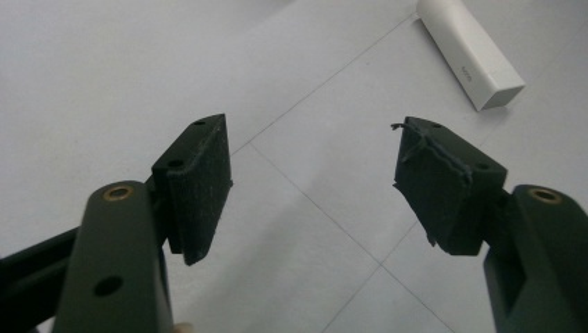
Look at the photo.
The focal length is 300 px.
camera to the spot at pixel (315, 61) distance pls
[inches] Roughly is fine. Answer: 8 in
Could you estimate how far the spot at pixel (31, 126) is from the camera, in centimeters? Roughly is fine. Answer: 17 cm
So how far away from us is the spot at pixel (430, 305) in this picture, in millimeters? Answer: 127 mm
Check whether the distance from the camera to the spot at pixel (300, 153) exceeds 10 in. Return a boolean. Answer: False
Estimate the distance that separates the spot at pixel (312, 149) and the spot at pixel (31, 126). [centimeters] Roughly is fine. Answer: 16 cm
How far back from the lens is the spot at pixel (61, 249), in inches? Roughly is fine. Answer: 3 in
